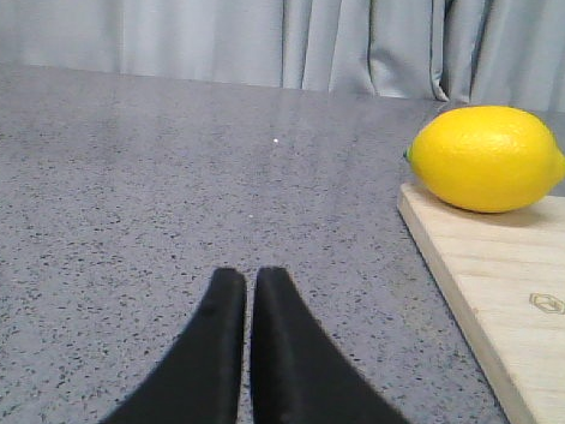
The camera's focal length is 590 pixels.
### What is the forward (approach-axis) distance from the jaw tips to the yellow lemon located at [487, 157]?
21.5 centimeters

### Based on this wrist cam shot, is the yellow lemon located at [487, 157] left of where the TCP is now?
no

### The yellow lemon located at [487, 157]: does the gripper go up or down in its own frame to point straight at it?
down

